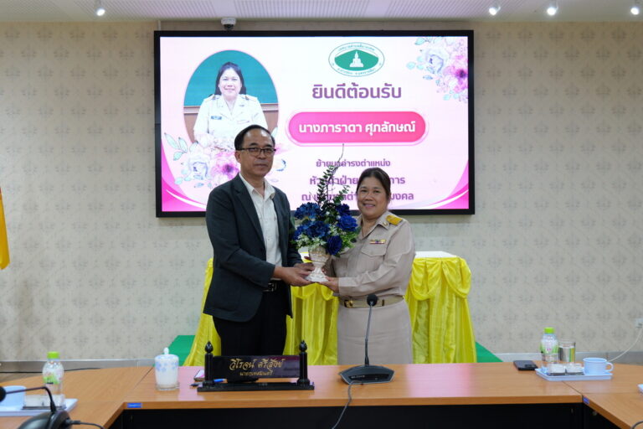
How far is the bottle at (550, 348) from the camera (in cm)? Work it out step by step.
Opposite edges: (547, 327), (547, 365)
Real size ≈ 14.2 cm
Size in pixels = 365 - 327 = 38 px
Focal length ≈ 840 px
Depth = focal length · real size / size in pixels = 840 · 14.2 / 38 = 313.9 cm
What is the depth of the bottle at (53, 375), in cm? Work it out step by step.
Opposite edges: (55, 351), (56, 405)
Real size ≈ 16.9 cm
Size in pixels = √((56 - 55)² + (405 - 351)²) = 54 px
Depth = focal length · real size / size in pixels = 840 · 16.9 / 54 = 262.9 cm
